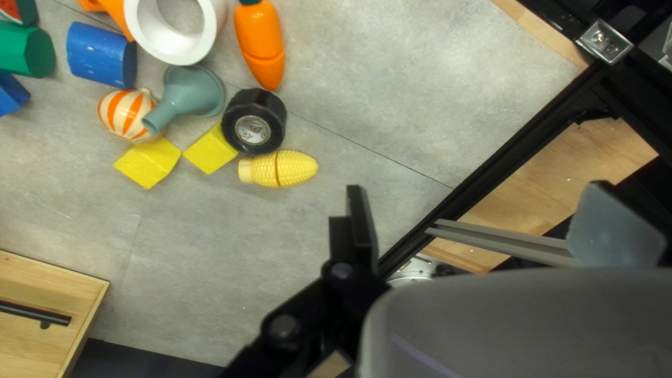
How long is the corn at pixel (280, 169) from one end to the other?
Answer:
7.9 centimetres
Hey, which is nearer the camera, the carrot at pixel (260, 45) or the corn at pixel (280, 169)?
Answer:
the carrot
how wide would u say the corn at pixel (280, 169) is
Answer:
3.6 centimetres
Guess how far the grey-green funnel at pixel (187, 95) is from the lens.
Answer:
32.0 centimetres
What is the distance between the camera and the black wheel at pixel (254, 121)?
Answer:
32.9 centimetres
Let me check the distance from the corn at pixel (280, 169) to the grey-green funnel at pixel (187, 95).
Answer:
10.3 centimetres
